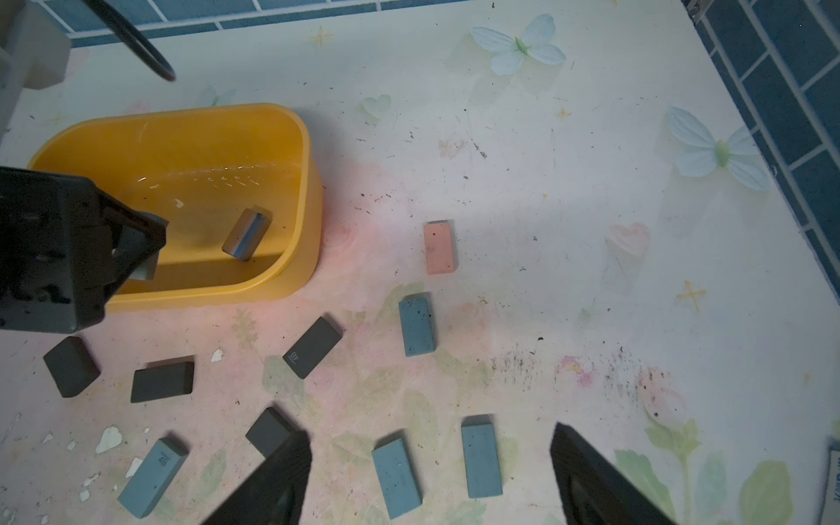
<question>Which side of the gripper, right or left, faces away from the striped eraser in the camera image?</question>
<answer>Right</answer>
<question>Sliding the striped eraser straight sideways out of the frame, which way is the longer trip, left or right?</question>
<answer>Right</answer>
